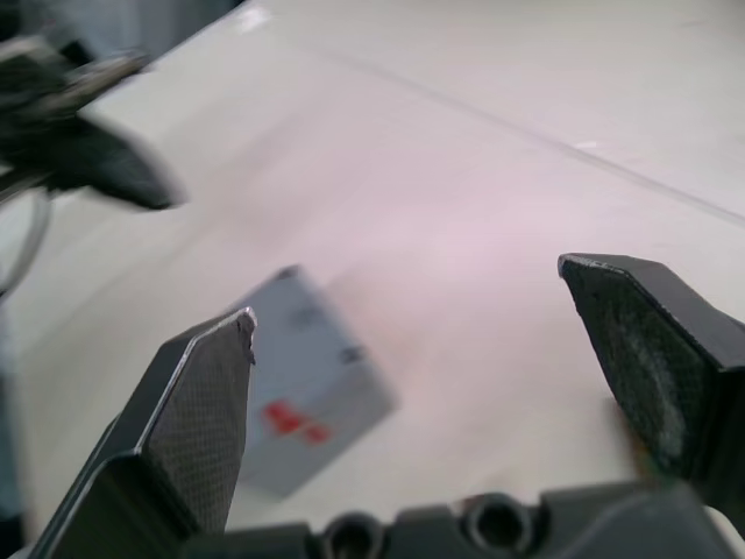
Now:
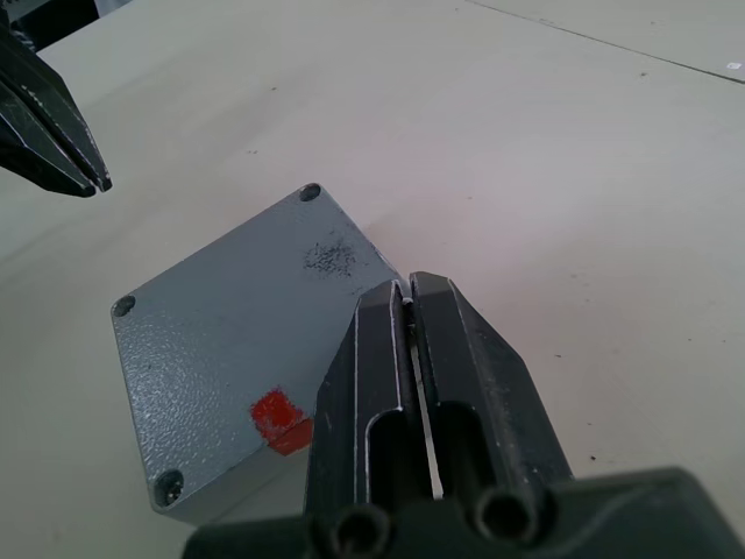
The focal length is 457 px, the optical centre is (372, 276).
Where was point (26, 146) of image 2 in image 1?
moved
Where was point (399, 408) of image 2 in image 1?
on the gripper
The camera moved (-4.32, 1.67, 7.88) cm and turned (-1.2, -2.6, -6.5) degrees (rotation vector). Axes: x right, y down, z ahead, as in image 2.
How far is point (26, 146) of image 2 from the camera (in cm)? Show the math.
In image 1: it moved, so can't triangulate
Estimated depth ≈ 12.3 cm
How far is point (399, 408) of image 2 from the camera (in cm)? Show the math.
In image 1: it moves with the camera, so can't triangulate
Estimated depth ≈ 6.5 cm
